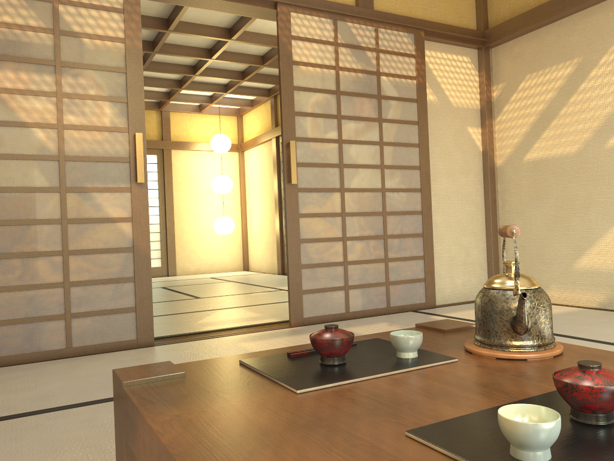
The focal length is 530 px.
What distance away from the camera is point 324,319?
3822 mm

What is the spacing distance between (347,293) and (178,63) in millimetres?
4787

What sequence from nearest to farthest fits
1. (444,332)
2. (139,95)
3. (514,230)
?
(514,230) < (444,332) < (139,95)

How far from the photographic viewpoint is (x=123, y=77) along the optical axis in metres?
3.21

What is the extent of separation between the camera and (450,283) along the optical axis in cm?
455

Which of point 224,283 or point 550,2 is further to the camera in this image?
point 224,283

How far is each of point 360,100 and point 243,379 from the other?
10.7ft

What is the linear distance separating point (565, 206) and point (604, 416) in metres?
3.81

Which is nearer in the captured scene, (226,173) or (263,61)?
(263,61)

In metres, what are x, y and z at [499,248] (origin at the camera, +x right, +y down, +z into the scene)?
(1.72, 0.16, 4.74)

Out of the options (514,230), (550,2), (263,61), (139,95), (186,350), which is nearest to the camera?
(514,230)

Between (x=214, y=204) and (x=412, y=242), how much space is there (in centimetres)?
607

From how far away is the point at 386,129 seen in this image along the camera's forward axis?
13.6ft

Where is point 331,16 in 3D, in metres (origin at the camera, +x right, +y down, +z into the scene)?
(0.18, -1.58, 3.92)

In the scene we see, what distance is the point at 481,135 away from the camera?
4765 millimetres

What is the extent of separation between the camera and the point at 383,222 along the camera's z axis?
410cm

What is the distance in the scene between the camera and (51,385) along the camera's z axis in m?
2.40

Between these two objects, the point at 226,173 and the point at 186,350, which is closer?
the point at 186,350

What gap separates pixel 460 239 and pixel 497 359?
11.7 feet

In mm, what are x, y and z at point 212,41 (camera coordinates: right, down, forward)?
(-1154, -2305, 6499)

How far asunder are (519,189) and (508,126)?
1.85ft

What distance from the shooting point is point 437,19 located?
179 inches

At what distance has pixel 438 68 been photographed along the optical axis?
14.9 feet
